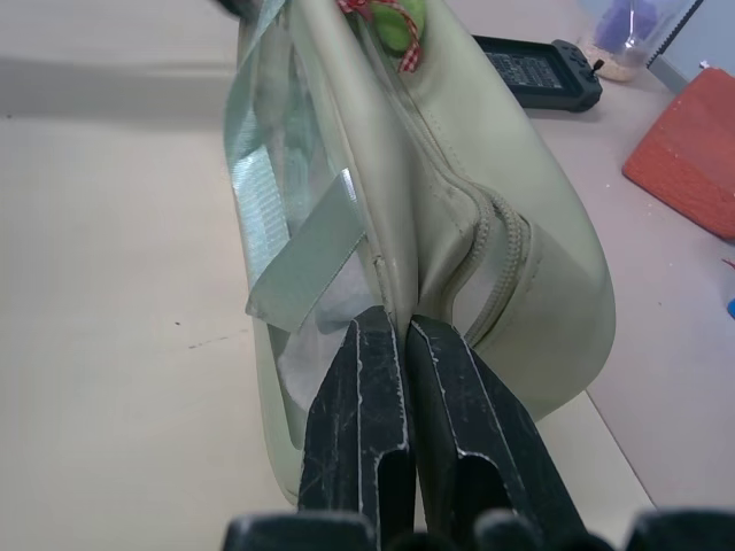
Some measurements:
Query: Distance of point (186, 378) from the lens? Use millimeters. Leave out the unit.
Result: 229
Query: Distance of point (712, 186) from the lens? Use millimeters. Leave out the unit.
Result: 401
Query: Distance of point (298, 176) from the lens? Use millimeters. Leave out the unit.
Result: 184
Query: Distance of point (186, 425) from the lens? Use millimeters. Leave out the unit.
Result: 215
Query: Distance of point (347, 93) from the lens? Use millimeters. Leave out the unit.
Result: 118
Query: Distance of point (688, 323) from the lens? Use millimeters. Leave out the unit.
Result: 342
